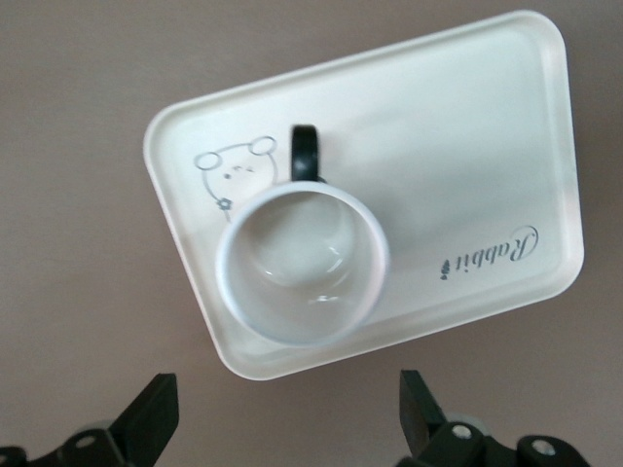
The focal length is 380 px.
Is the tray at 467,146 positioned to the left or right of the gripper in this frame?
right
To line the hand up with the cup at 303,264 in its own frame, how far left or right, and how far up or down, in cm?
right: 0.1, up: 3.0
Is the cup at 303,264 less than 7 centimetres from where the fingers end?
nope
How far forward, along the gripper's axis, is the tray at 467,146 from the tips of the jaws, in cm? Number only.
13.3
